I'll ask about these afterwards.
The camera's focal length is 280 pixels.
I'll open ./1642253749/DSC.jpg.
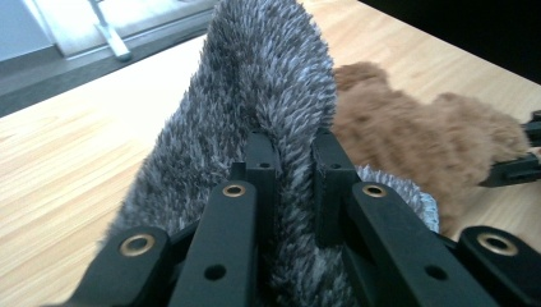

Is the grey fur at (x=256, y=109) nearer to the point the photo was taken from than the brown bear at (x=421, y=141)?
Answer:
yep
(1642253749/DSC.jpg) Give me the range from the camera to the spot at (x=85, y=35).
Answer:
1529 millimetres
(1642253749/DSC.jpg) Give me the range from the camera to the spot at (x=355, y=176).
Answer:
82 millimetres
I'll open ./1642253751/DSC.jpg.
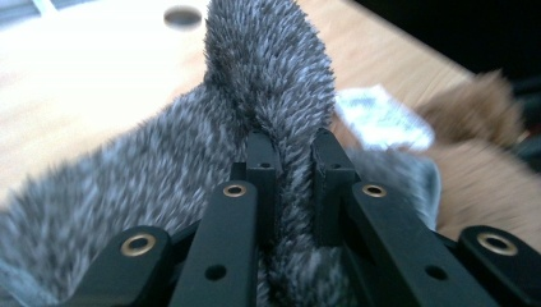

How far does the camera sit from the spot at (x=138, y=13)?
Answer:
364 millimetres
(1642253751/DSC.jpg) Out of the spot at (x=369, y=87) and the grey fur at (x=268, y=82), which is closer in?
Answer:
the grey fur at (x=268, y=82)
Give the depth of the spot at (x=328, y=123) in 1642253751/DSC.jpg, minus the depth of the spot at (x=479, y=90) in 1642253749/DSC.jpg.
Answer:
-260 millimetres
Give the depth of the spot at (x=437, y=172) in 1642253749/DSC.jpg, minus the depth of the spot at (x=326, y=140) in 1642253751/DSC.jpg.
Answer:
76 millimetres
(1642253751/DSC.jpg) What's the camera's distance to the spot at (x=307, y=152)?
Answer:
95 millimetres
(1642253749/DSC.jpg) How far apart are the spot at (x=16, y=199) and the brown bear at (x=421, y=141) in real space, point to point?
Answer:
357 millimetres
